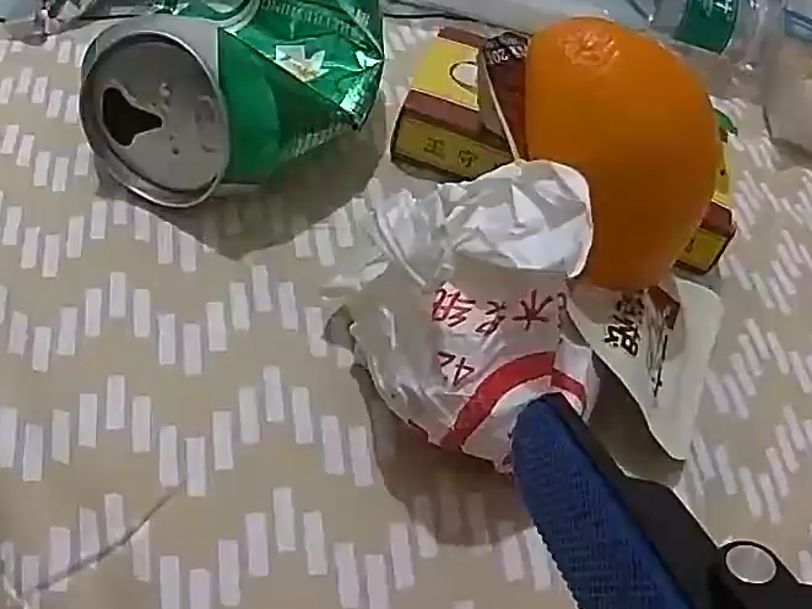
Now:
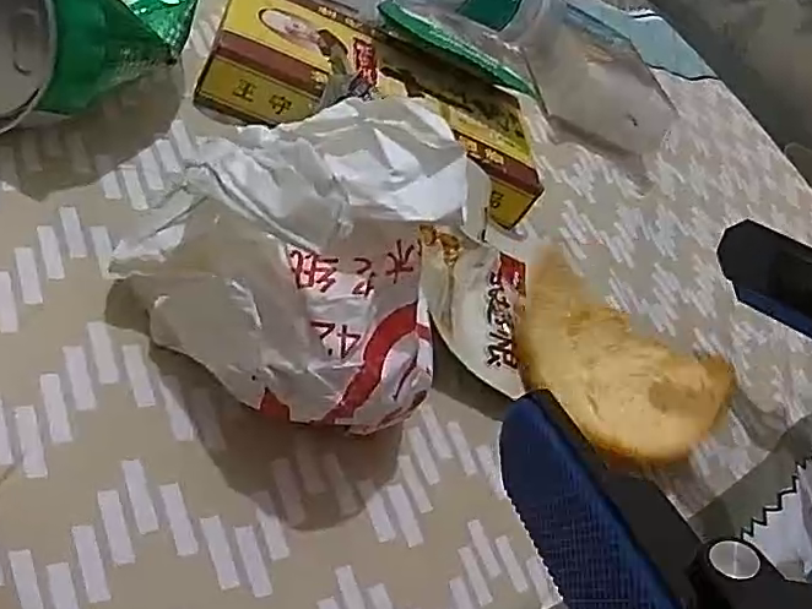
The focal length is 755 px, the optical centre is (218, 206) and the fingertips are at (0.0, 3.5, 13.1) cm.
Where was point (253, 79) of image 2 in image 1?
[439, 135]
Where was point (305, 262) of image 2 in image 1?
[445, 300]
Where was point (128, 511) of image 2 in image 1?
[271, 532]
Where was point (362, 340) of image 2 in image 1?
[478, 373]
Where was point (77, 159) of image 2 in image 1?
[275, 221]
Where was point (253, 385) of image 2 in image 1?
[398, 408]
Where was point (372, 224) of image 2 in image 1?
[498, 270]
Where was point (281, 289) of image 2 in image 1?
[420, 322]
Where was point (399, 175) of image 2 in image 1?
[521, 228]
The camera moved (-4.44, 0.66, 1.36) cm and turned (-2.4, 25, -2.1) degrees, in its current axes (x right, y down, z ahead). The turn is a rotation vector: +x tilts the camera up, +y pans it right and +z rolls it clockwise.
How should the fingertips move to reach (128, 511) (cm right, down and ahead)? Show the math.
In image 1: (271, 532)
Lens distortion: noticeable, but triangulation still works here
Without the rotation = (271, 532) rotated by (2.4, -25, 2.1) degrees = (-82, 512)
Parallax in x = -82 - 128 = -210 px
Pixels from centre = -82 - 218 = -300 px
Depth = (focal length * move right - pixels from centre * move ahead) / parallax = (755 * (-4.44) - (-300) * 1.36) / (-210) = (-3352.2 - (-408)) / (-210) = -2944.2 / (-210) = 14.0 cm
Right of the camera: about -1.8 cm
Down from the camera: about 6.0 cm
Offset = (right, down, depth) - fingertips = (-1.8, 6.0, 14.0) - (0.0, 3.5, 13.1) = (-1.8, 2.5, 0.9) cm
Between the fingers? no
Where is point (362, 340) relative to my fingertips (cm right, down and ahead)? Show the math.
In image 1: (478, 373)
Lens distortion: noticeable, but triangulation still works here
Without the rotation = (478, 373) rotated by (2.4, -25, 2.1) degrees = (133, 336)
Parallax in x = 133 - 362 = -229 px
Pixels from centre = 133 - 218 = -85 px
Depth = (focal length * move right - pixels from centre * move ahead) / parallax = (755 * (-4.44) - (-85) * 1.36) / (-229) = (-3352.2 - (-115.6)) / (-229) = -3236.6 / (-229) = 14.1 cm
Right of the camera = (x - centre x) * depth / focal length = (362 - 218) * 14.1 / 755 = 2.7 cm
Down from the camera = (y - centre y) * depth / focal length = (340 - 206) * 14.1 / 755 = 2.5 cm
Offset = (right, down, depth) - fingertips = (2.7, 2.5, 14.1) - (0.0, 3.5, 13.1) = (2.7, -1.0, 1.0) cm
Between the fingers? maybe
